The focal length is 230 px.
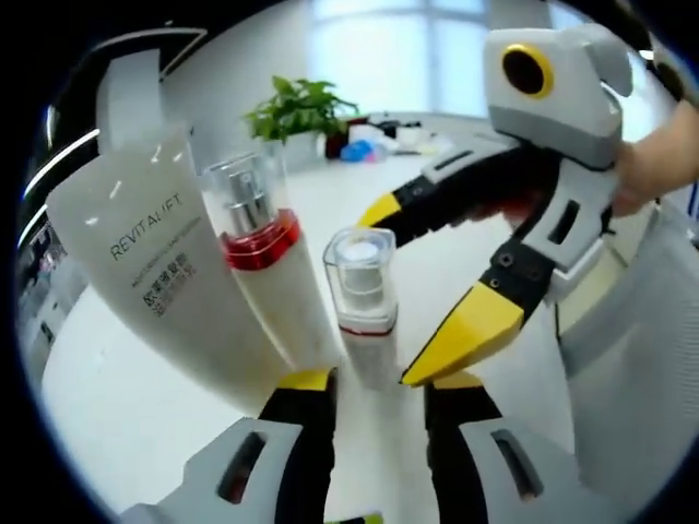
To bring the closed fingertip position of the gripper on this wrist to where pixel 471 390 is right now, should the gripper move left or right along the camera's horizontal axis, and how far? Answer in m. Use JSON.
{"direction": "right", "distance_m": 0.043}

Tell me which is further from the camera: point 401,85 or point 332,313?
point 401,85

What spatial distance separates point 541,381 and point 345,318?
0.580ft

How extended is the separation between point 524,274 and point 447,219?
57 mm

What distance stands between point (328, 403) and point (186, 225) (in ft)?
0.26

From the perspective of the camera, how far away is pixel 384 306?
0.10 metres

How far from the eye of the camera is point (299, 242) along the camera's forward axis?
107 millimetres

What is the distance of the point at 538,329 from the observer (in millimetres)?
182

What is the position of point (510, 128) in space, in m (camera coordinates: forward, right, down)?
(0.093, 0.076, -0.077)

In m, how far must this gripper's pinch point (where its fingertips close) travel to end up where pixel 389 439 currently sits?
0.07

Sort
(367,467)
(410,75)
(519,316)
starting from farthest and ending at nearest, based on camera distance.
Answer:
(410,75) → (367,467) → (519,316)

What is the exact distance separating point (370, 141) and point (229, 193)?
75.2 cm

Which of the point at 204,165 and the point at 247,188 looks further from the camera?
the point at 204,165

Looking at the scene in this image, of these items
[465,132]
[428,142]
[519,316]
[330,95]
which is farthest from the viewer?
[465,132]

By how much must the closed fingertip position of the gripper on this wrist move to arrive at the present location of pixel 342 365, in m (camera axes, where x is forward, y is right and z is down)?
(0.054, -0.022, 0.029)

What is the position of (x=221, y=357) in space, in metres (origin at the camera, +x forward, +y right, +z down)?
(0.071, -0.058, 0.034)

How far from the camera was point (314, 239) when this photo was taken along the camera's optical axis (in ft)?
1.11

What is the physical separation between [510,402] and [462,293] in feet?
0.41

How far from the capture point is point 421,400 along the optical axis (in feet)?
0.49

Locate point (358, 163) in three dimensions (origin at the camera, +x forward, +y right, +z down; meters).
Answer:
(0.722, -0.044, -0.354)

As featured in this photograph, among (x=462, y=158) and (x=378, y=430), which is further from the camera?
(x=378, y=430)

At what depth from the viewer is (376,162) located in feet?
2.34

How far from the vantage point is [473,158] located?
10.7 cm

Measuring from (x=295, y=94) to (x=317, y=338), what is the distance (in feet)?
2.79

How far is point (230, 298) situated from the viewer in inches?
3.14

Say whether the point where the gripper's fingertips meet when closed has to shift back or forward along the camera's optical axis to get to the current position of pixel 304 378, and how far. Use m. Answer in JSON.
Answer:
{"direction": "back", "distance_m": 0.036}

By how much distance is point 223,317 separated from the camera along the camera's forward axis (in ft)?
0.24
